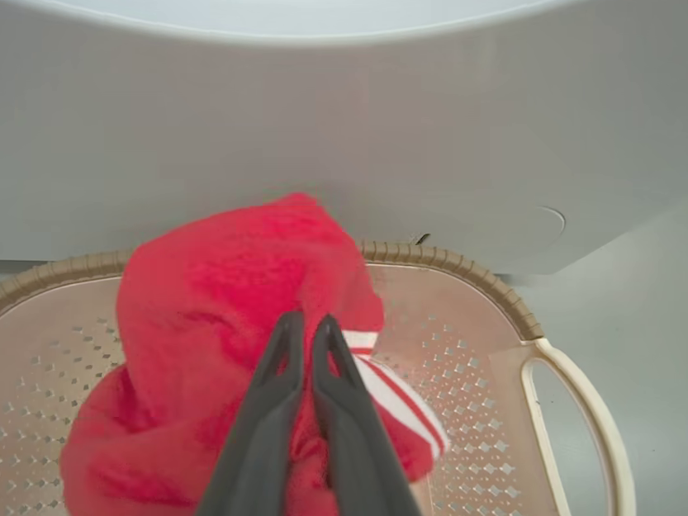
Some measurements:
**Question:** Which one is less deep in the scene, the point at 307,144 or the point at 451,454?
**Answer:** the point at 307,144

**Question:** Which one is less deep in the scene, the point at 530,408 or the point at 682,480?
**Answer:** the point at 530,408

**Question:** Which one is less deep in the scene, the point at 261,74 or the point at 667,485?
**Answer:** the point at 261,74

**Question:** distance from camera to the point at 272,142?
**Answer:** 7.0 inches

